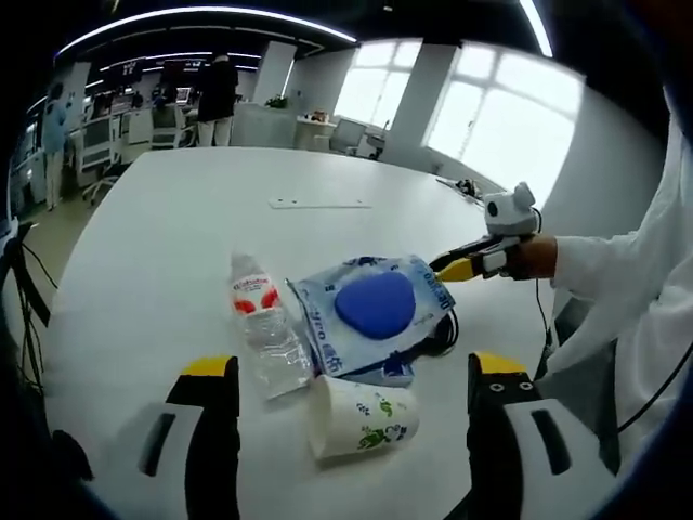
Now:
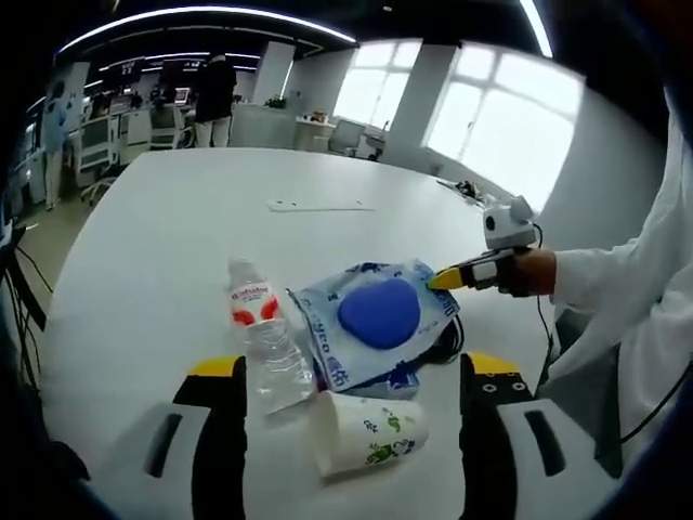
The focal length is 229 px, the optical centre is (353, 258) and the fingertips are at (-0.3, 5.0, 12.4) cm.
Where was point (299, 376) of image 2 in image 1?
[297, 363]
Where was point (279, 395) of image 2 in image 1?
[277, 381]
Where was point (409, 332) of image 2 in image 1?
[404, 323]
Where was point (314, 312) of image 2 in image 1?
[311, 302]
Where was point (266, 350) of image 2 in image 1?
[266, 337]
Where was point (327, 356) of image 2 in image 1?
[323, 343]
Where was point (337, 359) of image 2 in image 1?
[332, 346]
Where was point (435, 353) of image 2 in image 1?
[430, 345]
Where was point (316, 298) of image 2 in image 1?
[313, 288]
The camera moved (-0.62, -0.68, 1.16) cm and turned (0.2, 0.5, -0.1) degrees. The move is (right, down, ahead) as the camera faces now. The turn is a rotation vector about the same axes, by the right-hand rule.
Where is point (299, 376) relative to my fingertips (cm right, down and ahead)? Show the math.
In image 1: (297, 363)
Lens distortion: too large to triangulate
Estimated depth ≈ 17.2 cm
Right of the camera ≈ -4.6 cm
Down from the camera ≈ 10.1 cm
From the fingertips = (right, down, depth) - fingertips = (-4.6, 10.1, 17.2) - (-0.3, 5.0, 12.4) = (-4.3, 5.1, 4.8) cm
Is that point where the fingertips would close? no
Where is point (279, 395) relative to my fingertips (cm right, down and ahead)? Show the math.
In image 1: (277, 381)
Lens distortion: too large to triangulate
Estimated depth ≈ 16.7 cm
Right of the camera ≈ -6.5 cm
Down from the camera ≈ 12.1 cm
From the fingertips = (right, down, depth) - fingertips = (-6.5, 12.1, 16.7) - (-0.3, 5.0, 12.4) = (-6.2, 7.1, 4.3) cm
Is that point where the fingertips would close? no
